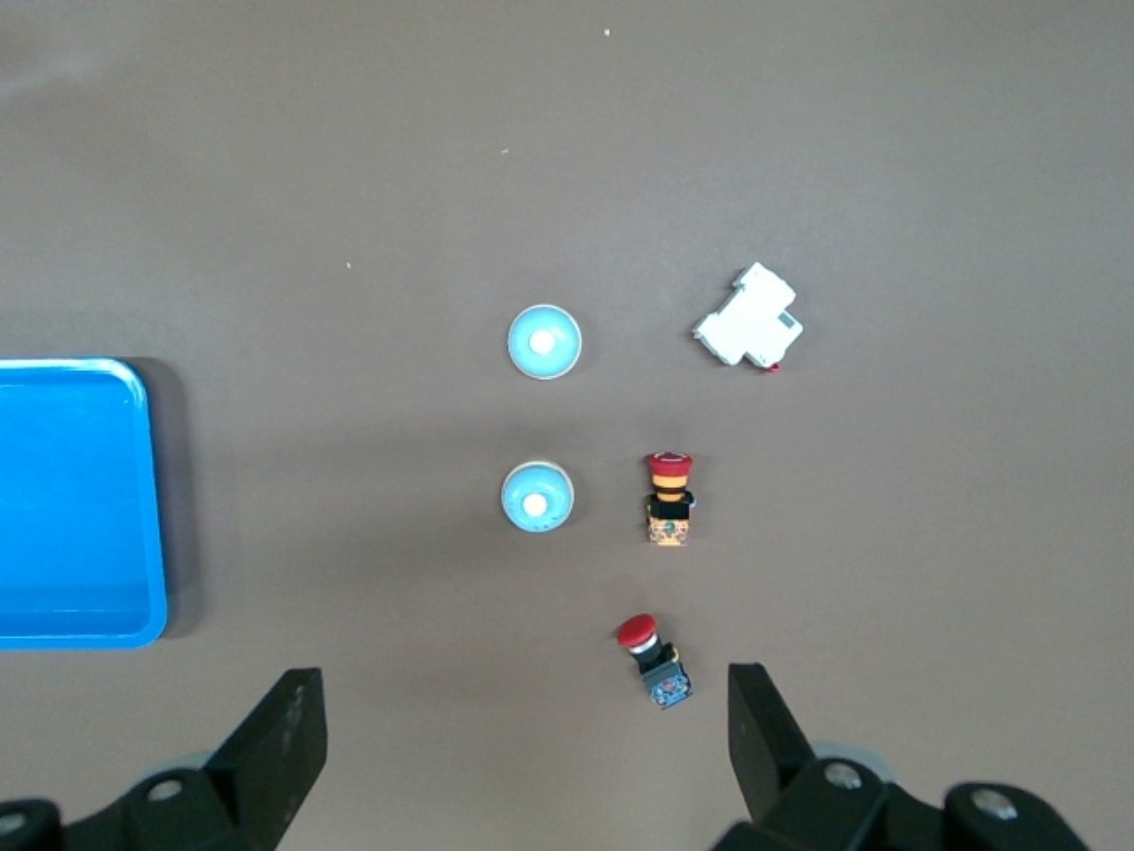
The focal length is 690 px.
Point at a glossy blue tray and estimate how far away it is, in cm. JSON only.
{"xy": [80, 536], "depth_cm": 63.5}
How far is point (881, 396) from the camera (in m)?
0.595
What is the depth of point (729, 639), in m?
0.628
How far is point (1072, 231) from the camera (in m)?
0.571
